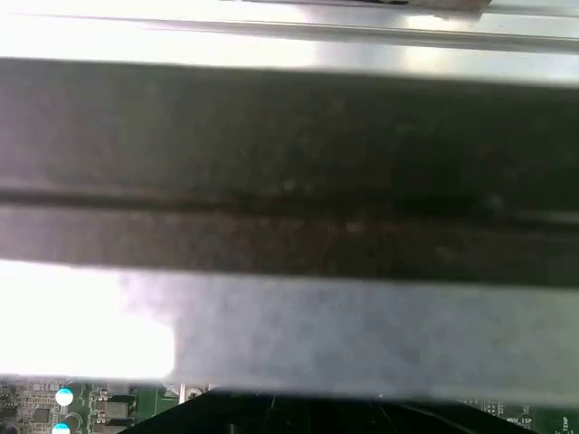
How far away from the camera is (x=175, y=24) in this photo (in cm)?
20.5

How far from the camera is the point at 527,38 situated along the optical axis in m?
0.203

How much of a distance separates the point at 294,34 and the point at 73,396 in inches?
8.50

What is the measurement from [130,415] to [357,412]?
119 mm

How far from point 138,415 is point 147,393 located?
0.011 m

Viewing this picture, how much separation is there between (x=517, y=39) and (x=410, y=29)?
0.202 ft

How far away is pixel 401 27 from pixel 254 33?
8.4cm

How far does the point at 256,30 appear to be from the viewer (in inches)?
8.05

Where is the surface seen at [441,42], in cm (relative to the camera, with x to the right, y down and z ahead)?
(8.8, -10.3, 20.5)

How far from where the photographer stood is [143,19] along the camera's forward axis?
0.204m

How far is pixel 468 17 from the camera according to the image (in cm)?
20.4

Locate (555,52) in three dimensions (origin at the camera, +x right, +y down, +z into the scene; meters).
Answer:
(0.153, -0.096, 0.202)

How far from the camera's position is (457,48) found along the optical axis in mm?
203

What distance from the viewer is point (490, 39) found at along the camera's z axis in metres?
0.204

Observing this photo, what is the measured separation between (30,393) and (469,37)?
0.959 feet

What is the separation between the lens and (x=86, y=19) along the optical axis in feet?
0.671

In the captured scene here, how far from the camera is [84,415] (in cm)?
16.3

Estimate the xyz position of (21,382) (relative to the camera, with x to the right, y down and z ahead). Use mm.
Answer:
(-123, 74, 164)
